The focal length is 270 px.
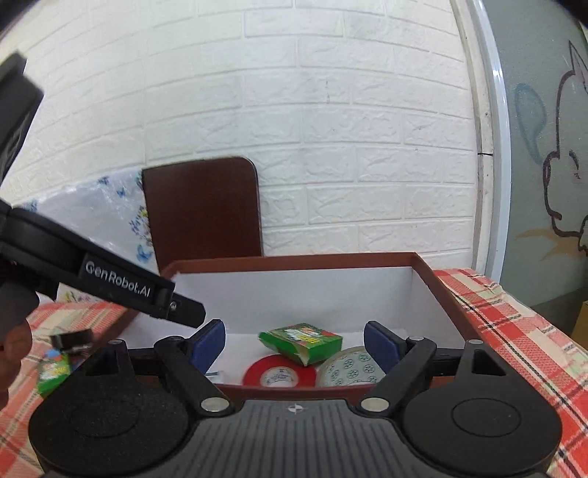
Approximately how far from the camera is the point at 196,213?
443mm

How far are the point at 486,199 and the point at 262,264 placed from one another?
0.51 meters

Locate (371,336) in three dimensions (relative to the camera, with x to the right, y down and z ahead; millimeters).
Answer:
(34, 35, 118)

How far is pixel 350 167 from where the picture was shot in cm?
46.6

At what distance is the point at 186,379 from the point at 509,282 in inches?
29.95

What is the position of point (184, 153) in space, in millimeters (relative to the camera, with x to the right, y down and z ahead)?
(-199, -188, 430)

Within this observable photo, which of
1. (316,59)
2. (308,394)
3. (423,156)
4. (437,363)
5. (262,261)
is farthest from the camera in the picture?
(423,156)

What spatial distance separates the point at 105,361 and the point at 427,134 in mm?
576

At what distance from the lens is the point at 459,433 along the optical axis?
0.135ft

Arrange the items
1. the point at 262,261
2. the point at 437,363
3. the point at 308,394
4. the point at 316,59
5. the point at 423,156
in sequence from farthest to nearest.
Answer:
the point at 423,156 > the point at 316,59 > the point at 262,261 > the point at 308,394 > the point at 437,363

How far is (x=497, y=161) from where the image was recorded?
45.2 cm

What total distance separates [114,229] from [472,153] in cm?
74.9

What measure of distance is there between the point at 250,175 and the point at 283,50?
249mm

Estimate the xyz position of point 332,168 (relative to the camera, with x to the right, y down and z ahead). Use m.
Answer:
(0.063, -0.162, 0.464)

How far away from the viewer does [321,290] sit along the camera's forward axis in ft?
1.00

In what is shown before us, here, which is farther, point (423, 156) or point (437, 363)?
point (423, 156)

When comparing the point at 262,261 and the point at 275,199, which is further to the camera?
the point at 275,199

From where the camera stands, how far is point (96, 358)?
67 mm

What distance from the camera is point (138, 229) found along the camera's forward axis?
439mm

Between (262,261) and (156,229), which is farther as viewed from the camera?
(156,229)

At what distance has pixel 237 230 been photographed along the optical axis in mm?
458

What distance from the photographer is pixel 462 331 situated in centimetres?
16.8

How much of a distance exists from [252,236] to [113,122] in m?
0.37
